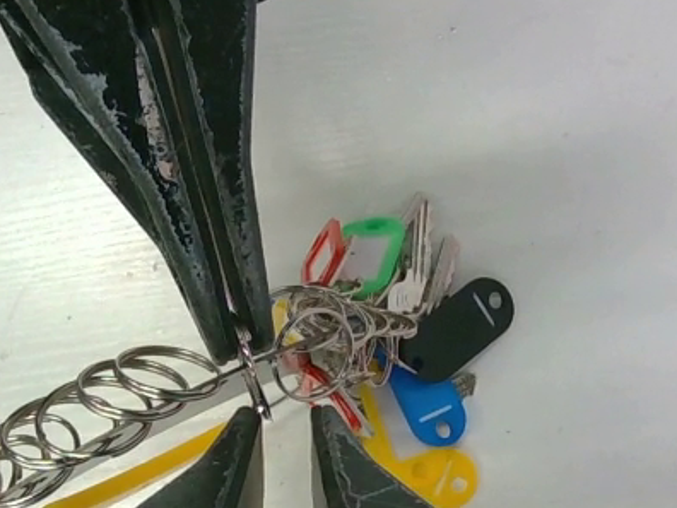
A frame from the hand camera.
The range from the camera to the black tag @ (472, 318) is two hundred thirty-four millimetres.
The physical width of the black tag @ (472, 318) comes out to twenty-one millimetres.
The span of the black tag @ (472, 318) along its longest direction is forty-five millimetres.
